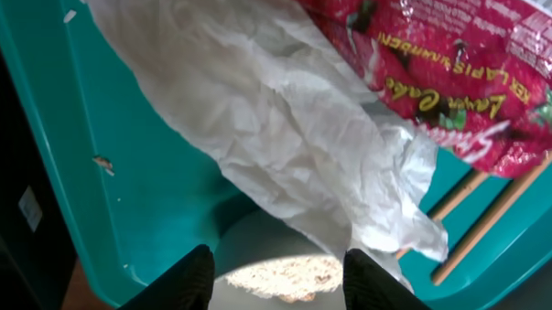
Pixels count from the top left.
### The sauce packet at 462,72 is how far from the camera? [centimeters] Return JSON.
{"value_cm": 8.2}

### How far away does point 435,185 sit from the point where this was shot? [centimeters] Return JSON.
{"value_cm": 17.0}

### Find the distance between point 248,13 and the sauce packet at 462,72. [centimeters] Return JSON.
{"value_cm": 6.3}

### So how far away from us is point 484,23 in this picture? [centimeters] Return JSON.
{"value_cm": 7.8}

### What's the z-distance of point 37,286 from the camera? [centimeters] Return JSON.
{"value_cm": 15.4}

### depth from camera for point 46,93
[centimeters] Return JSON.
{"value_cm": 11.8}

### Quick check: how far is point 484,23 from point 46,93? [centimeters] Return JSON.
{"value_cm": 15.2}

